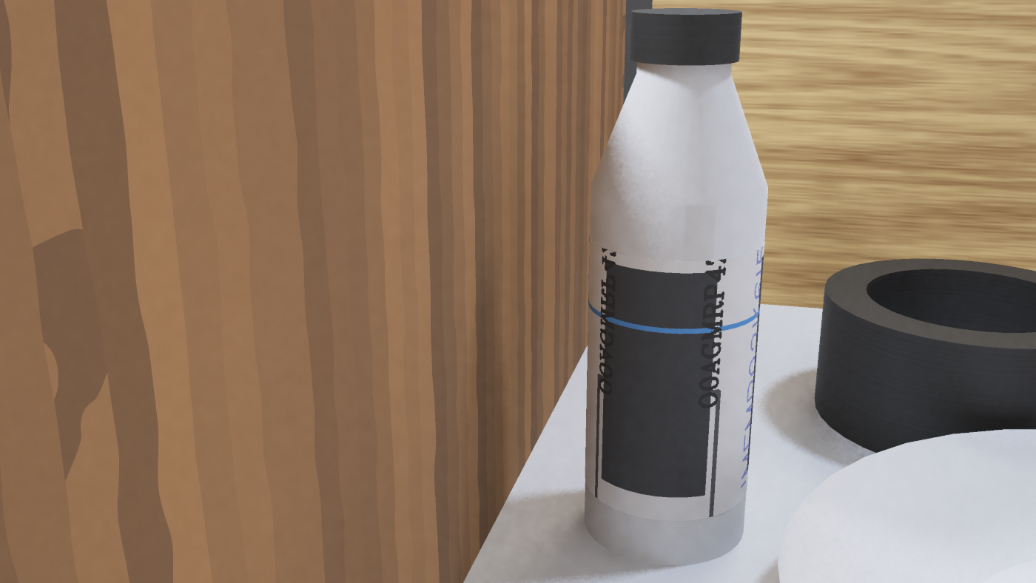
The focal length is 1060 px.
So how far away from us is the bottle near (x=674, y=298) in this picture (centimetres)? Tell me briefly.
Measured from the camera, the bottle near (x=674, y=298) is 29.0 centimeters away.
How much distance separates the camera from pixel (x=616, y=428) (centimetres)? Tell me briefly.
Along the camera's viewing axis, pixel (x=616, y=428) is 31.0 centimeters out.
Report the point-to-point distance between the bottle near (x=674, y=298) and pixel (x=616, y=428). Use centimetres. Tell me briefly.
The bottle near (x=674, y=298) and pixel (x=616, y=428) are 4.5 centimeters apart.
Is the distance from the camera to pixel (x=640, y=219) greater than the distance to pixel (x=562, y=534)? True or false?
False.
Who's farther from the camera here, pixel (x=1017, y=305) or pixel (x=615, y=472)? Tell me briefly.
Between pixel (x=1017, y=305) and pixel (x=615, y=472), the more distant from the lens is pixel (x=1017, y=305).
